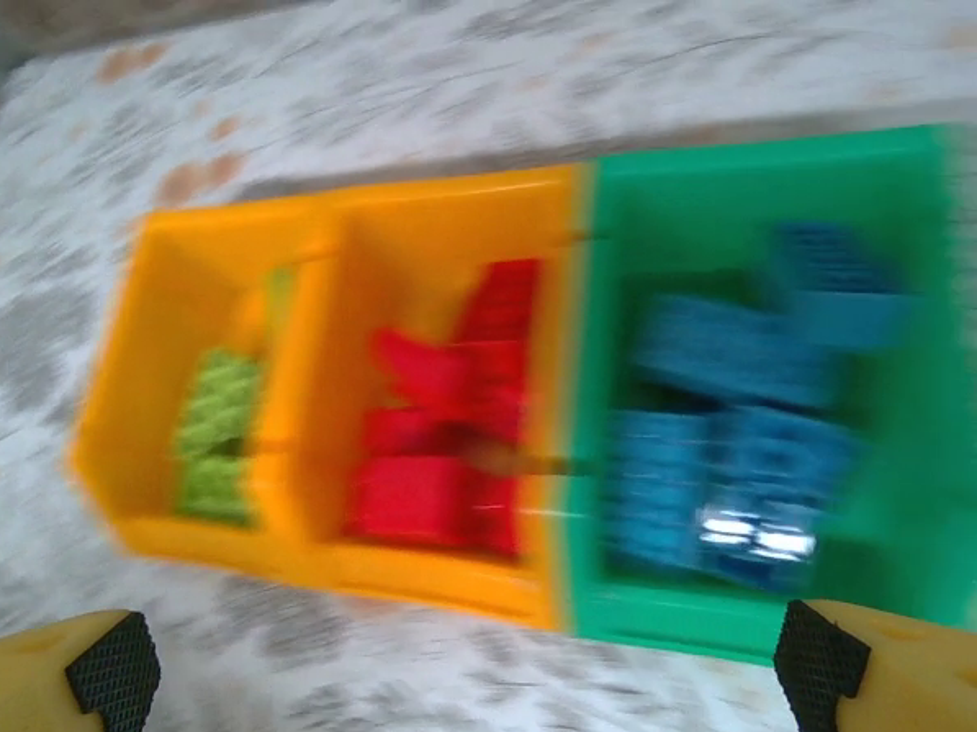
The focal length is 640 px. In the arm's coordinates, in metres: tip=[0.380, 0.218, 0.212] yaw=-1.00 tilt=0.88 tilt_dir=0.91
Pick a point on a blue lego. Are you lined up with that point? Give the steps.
Blue lego: pixel (840, 302)
Going straight down, the gripper lands at: (628, 637)
Gap right in the image ~ 0.083 m
Gap up in the image ~ 0.099 m
Image right, in the arm's axes = (cos(yaw), sin(yaw)) = (cos(-1.00), sin(-1.00)) = (0.540, -0.841)
Image up, in the arm's axes = (-sin(yaw), cos(yaw)) = (0.841, 0.540)
Move = gap right * image right + gap up * image up = 0.083 * (0.540, -0.841) + 0.099 * (0.841, 0.540) = (0.128, -0.016) m
Goal = tip + move = (0.380, 0.218) + (0.128, -0.016) = (0.508, 0.202) m
Distance to move = sqrt(0.128**2 + (-0.016)**2) = 0.129 m
Lined up (within 0.02 m)? 0.129 >= 0.02, so no
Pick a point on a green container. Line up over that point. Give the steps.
Green container: pixel (684, 216)
Going straight down, the gripper lands at: (628, 637)
Gap right in the image ~ 0.043 m
Gap up in the image ~ 0.158 m
Image right, in the arm's axes = (cos(yaw), sin(yaw)) = (cos(-1.00), sin(-1.00)) = (0.540, -0.841)
Image up, in the arm's axes = (-sin(yaw), cos(yaw)) = (0.841, 0.540)
Move = gap right * image right + gap up * image up = 0.043 * (0.540, -0.841) + 0.158 * (0.841, 0.540) = (0.156, 0.049) m
Goal = tip + move = (0.380, 0.218) + (0.156, 0.049) = (0.536, 0.267) m
Distance to move = sqrt(0.156**2 + 0.049**2) = 0.164 m
Lined up to begin with (within 0.02 m)? 0.164 >= 0.02, so no
